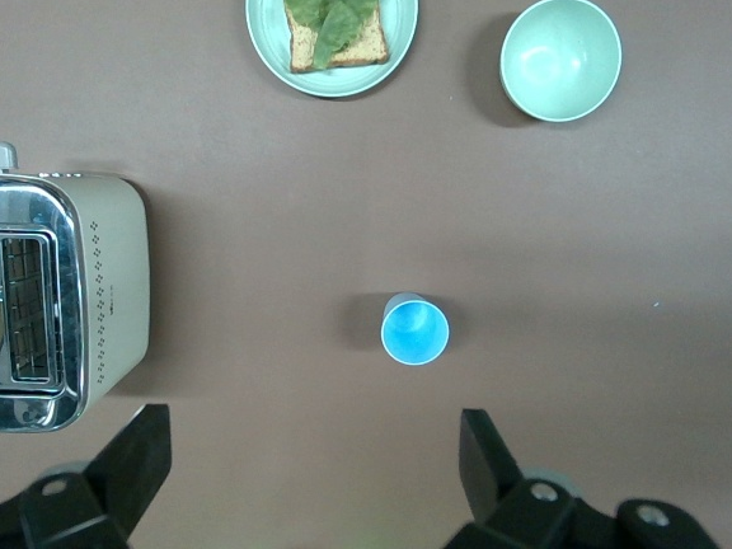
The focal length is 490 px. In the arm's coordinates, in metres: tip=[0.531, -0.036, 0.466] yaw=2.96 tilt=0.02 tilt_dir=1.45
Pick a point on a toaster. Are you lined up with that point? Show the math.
Toaster: pixel (61, 238)
Going straight down, the gripper lands at: (339, 258)
Offset right in the image ≈ -0.250 m
Offset up in the image ≈ 0.046 m
Image right, in the arm's axes = (cos(yaw), sin(yaw)) = (cos(2.96), sin(2.96)) = (-0.984, 0.181)
Image up, in the arm's axes = (-sin(yaw), cos(yaw)) = (-0.181, -0.984)
Move = offset right × image right + offset up × image up = -0.250 × (-0.984, 0.181) + 0.046 × (-0.181, -0.984) = (0.238, -0.091) m
Target = tip + move = (0.531, -0.036) + (0.238, -0.091) = (0.769, -0.127) m
Length of the move = √(0.238² + (-0.091)²) = 0.255 m
Lined up (within 0.02 m)? 0.255 ≥ 0.02, so no
